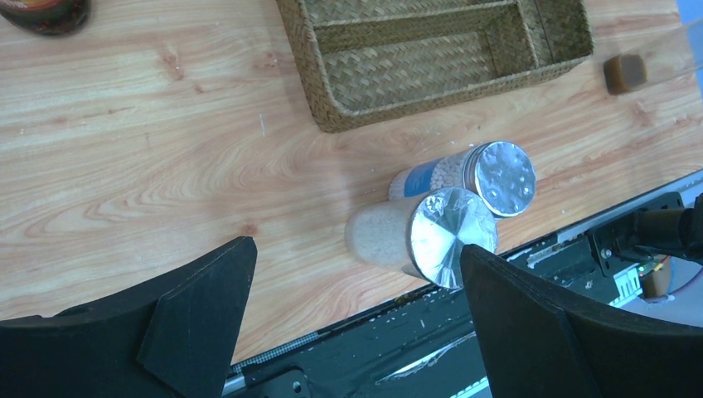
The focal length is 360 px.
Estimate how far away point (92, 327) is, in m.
0.060
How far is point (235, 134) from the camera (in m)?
0.345
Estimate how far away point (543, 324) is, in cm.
8.3
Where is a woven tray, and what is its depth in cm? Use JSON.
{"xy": [399, 58], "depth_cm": 40.7}
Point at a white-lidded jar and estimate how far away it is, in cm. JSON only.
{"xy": [492, 169], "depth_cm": 25.8}
